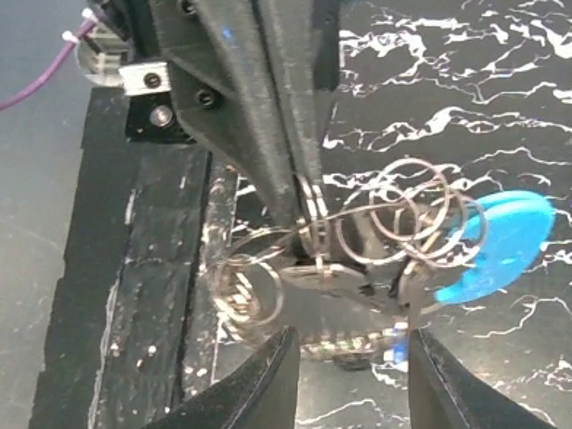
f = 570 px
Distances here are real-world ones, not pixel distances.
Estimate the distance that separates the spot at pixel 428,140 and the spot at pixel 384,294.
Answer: approx 359 mm
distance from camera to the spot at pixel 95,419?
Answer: Roughly 480 mm from the viewpoint.
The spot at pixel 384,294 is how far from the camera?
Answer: The camera is 166 mm from the spot at pixel 384,294.
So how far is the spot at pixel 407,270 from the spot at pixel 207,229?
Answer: My estimate is 372 mm.
